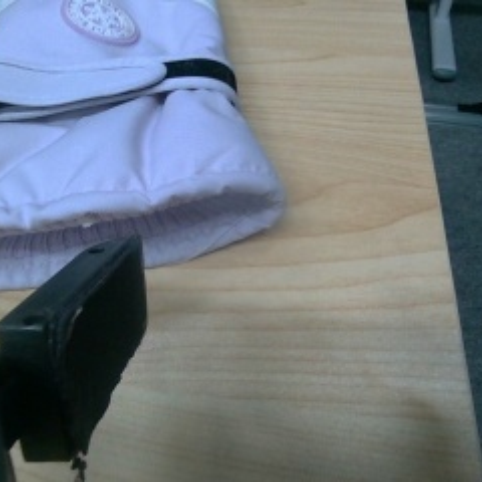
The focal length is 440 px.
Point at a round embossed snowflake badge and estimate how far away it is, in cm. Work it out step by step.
Location: (107, 25)
Endpoints: (67, 22), (133, 22)
Size in the image = 133 - 67 = 66 px
Real size ~ 2.5 cm
Depth = focal length * real size / size in the image = 440 * 2.5 / 66 = 16.7 cm
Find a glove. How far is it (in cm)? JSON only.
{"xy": [95, 149], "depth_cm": 13.2}
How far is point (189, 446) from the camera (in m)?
0.107
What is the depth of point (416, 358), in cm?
12.3
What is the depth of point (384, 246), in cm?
14.8
